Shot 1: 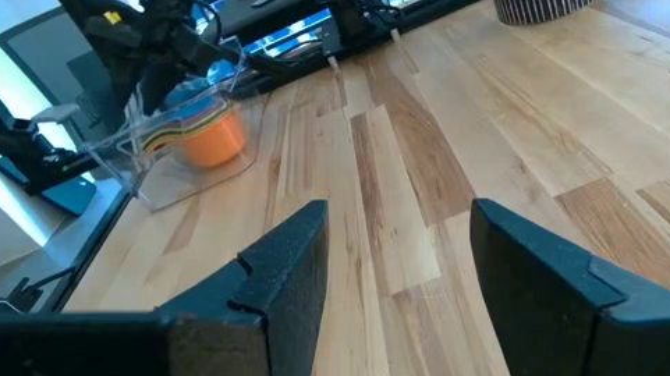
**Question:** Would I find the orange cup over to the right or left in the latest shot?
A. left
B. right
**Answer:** A

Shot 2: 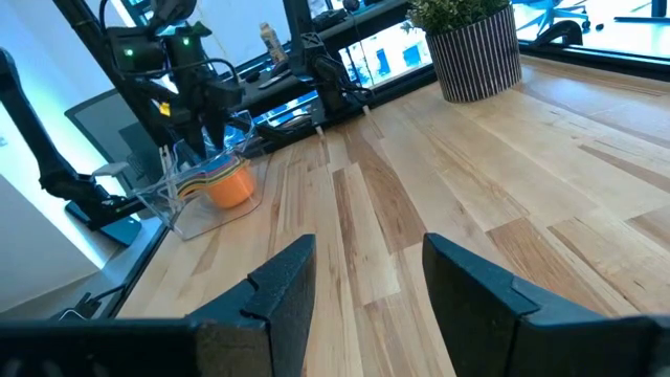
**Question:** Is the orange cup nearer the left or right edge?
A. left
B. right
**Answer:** A

